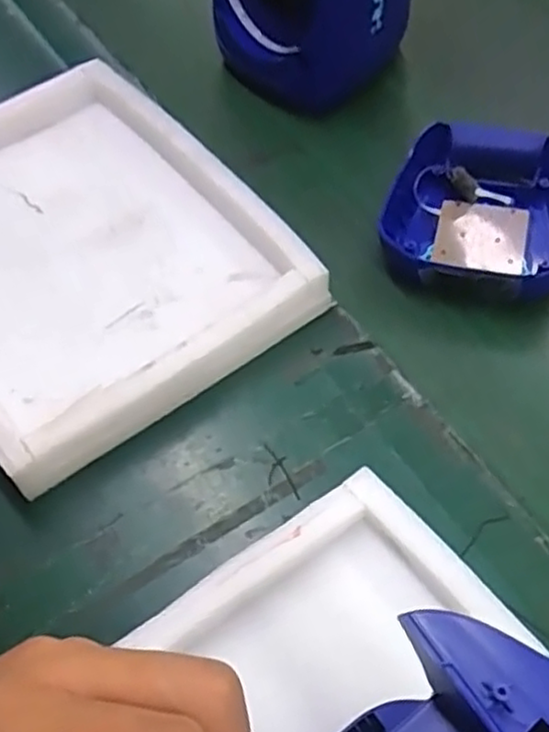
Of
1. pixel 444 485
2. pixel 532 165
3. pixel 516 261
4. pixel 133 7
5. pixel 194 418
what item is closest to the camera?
pixel 444 485

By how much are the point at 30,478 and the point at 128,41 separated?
2.883ft

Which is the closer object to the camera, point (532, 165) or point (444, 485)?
point (444, 485)

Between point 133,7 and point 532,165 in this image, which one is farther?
point 133,7

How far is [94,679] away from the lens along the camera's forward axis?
0.643ft

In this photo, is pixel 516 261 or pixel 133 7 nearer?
pixel 516 261

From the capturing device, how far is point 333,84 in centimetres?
73.4

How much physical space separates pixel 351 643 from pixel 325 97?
1.762 ft

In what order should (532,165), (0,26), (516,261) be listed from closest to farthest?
(516,261)
(532,165)
(0,26)

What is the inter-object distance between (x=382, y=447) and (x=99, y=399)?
20.9 cm

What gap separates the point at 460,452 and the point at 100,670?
1.211ft

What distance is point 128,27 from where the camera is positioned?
3.750 feet

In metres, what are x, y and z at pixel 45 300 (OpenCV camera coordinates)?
(-0.183, -0.047, 0.595)

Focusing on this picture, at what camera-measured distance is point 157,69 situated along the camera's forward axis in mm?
1224

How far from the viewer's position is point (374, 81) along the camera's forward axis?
73.9cm

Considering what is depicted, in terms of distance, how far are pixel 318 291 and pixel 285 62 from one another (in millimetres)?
287

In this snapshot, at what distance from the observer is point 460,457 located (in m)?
0.513

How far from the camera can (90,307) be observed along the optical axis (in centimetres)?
58.4

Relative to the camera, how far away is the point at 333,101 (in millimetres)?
743

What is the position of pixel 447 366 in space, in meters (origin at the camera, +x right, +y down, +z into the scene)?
(0.143, 0.004, 0.578)

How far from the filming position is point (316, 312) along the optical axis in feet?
1.924

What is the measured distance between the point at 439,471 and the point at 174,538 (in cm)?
19.7

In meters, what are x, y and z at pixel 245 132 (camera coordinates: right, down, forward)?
(-0.026, -0.225, 0.750)
